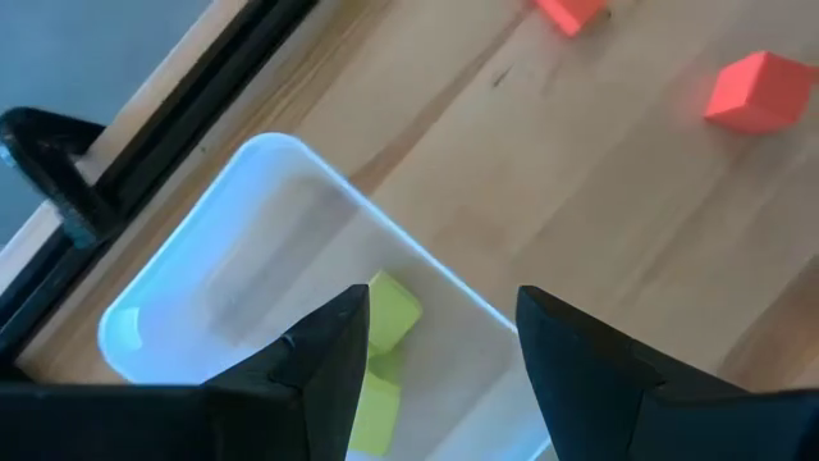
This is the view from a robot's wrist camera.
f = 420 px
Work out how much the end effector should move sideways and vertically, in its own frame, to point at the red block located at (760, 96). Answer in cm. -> It's 17.3 centimeters right and 5.0 centimeters up in the gripper's frame.
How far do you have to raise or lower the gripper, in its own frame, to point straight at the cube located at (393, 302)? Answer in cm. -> For the arm to point straight at the cube located at (393, 302), its up/down shift in the end effector's frame is 5.1 centimeters down.
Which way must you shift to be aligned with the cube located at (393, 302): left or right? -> Left for the cube located at (393, 302).
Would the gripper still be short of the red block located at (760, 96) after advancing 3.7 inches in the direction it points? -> yes
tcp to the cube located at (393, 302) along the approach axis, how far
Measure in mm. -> Around 93 millimeters to go.
